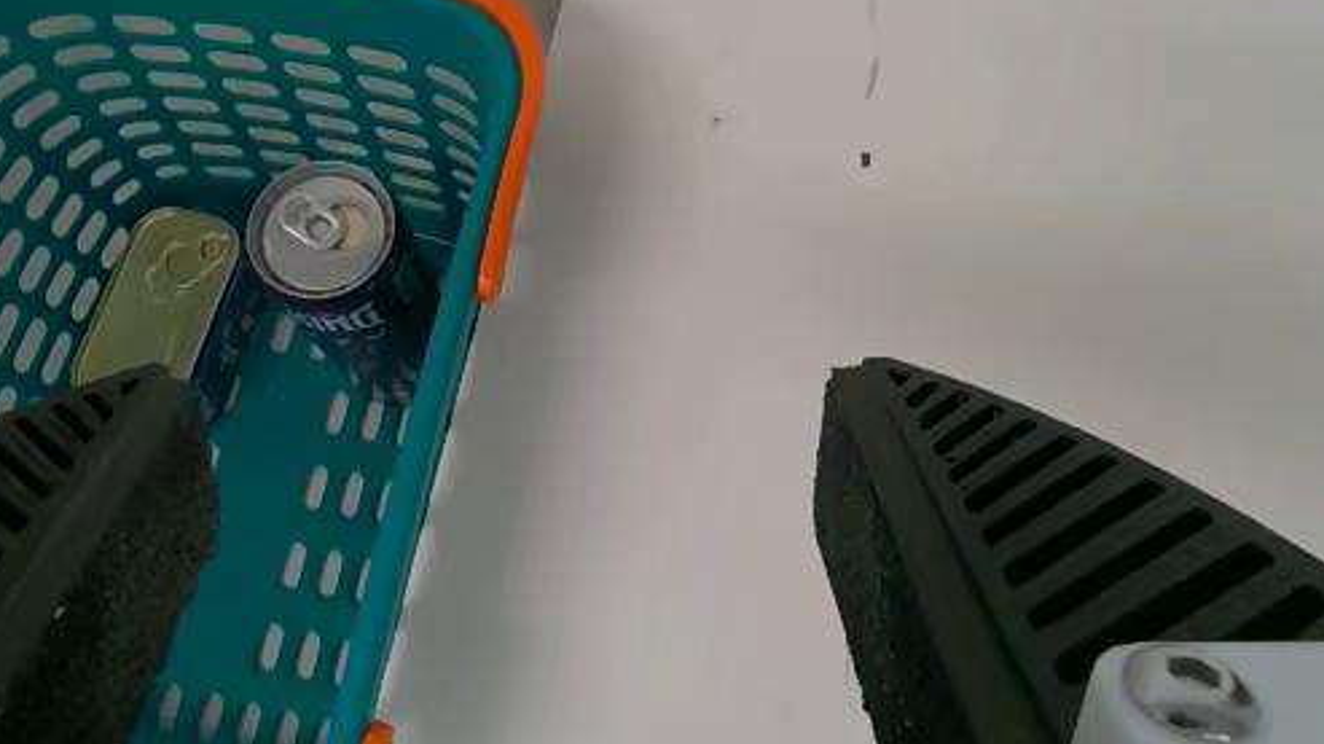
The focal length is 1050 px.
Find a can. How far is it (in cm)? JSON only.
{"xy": [331, 245], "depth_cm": 37.8}
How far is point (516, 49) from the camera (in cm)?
35.1
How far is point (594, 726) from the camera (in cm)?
33.4
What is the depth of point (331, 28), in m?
0.41
